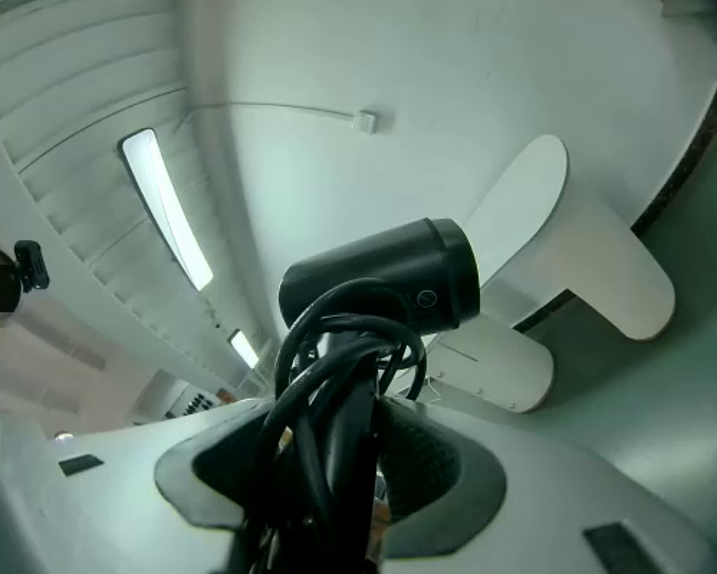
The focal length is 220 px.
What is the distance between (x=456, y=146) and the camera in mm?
797

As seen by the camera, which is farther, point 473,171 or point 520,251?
point 473,171

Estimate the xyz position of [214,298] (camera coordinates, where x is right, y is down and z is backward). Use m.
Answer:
(-1.665, 0.125, -2.198)

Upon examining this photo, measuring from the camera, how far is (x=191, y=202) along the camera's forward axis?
4.628ft

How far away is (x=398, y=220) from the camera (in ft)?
3.870

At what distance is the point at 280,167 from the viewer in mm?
1184

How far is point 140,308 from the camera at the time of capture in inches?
50.05

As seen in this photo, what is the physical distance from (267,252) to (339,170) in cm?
115.3

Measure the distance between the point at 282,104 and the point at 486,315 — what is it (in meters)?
1.463

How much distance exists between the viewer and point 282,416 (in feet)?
0.266

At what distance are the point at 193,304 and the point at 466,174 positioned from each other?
2.520 meters

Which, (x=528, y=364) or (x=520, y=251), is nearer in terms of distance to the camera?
(x=520, y=251)

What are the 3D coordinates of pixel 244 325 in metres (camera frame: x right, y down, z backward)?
(-1.790, 0.614, -3.118)

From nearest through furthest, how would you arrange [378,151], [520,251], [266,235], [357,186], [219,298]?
[520,251]
[378,151]
[357,186]
[266,235]
[219,298]

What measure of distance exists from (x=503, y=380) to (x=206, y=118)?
230.1 cm

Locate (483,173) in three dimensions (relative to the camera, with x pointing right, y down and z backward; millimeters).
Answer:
(543, -484, -828)

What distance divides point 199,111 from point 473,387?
2.308m

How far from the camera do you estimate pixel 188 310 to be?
6.105 feet

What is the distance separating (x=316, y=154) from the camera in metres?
1.053

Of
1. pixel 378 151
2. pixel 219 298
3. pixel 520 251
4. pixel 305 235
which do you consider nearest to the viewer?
pixel 520 251

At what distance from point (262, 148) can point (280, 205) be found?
40.1 centimetres

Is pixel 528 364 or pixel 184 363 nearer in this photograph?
pixel 528 364

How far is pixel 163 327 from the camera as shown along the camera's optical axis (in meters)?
1.581
